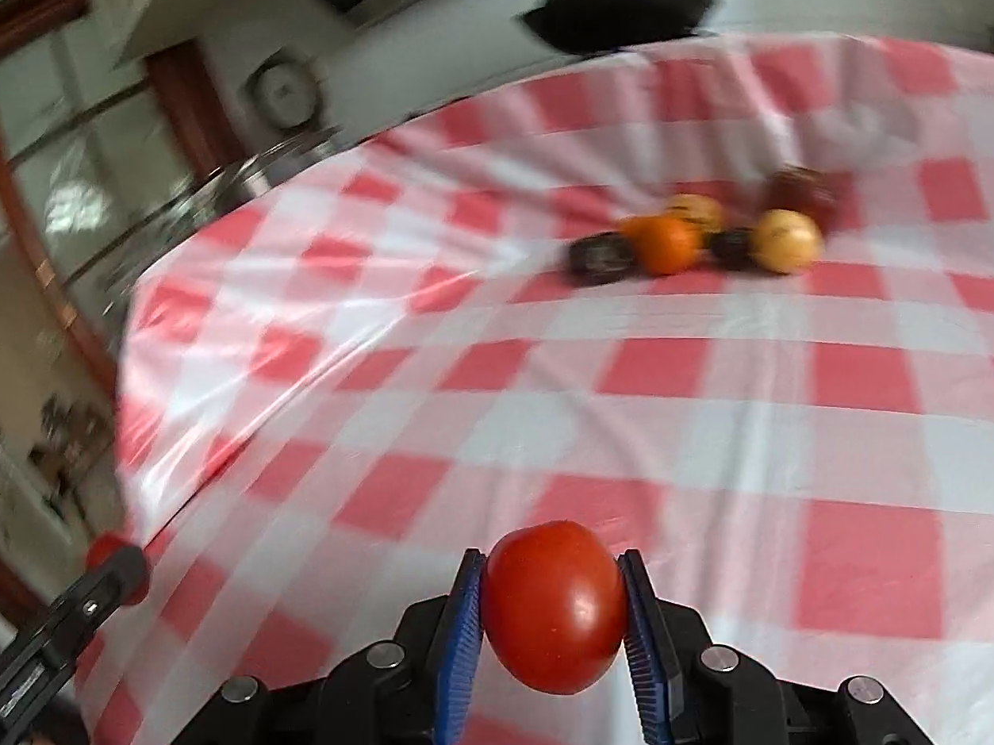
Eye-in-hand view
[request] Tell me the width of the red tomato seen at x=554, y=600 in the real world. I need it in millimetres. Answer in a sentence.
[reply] The red tomato seen at x=554, y=600 has a width of 32 millimetres.
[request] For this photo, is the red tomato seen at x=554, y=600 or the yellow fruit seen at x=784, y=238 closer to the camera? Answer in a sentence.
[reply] The nearer to the camera, of the red tomato seen at x=554, y=600 and the yellow fruit seen at x=784, y=238, is the red tomato.
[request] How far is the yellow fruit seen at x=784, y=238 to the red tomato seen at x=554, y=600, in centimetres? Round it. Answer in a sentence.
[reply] The estimated distance from the red tomato seen at x=554, y=600 to the yellow fruit seen at x=784, y=238 is 29 centimetres.
